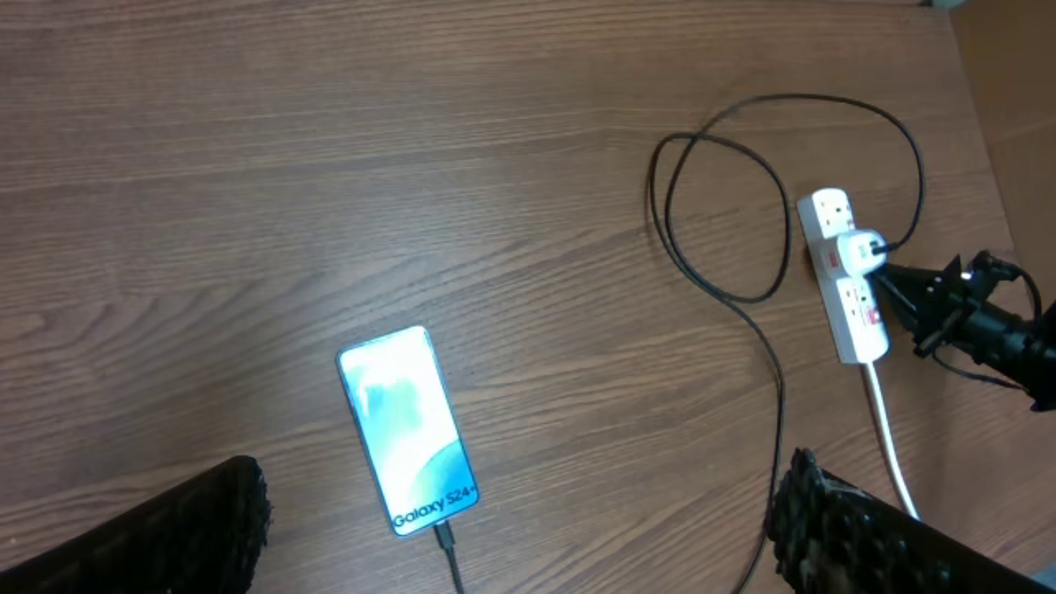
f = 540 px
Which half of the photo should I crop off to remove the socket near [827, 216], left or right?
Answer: Right.
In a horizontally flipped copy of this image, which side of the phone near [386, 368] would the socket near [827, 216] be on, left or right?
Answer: Left.
